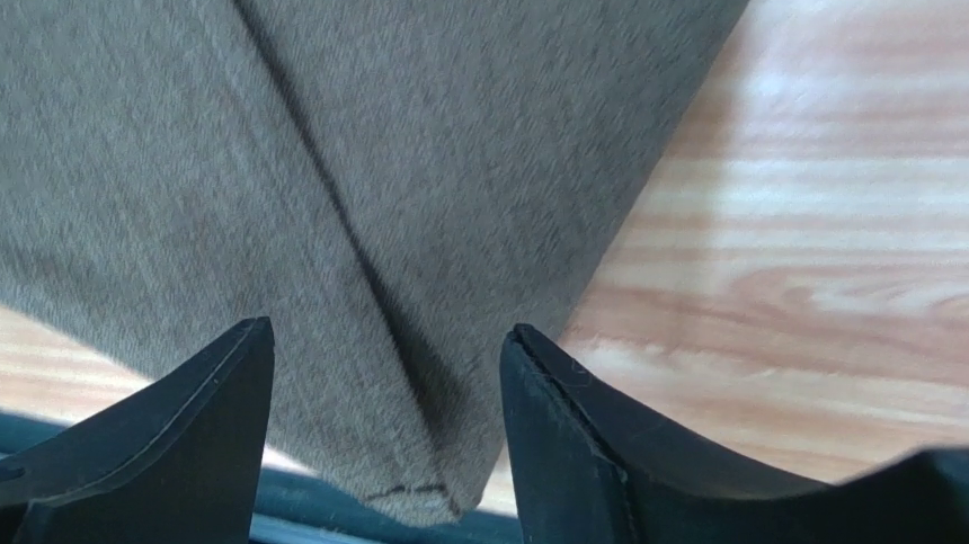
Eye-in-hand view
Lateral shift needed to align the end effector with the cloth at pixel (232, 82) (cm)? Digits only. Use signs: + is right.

-3.7

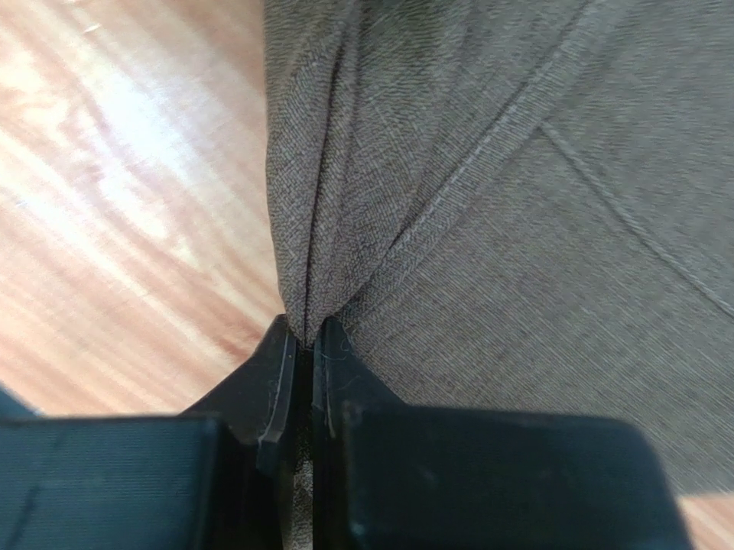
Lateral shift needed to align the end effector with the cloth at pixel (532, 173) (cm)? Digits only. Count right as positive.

6.9

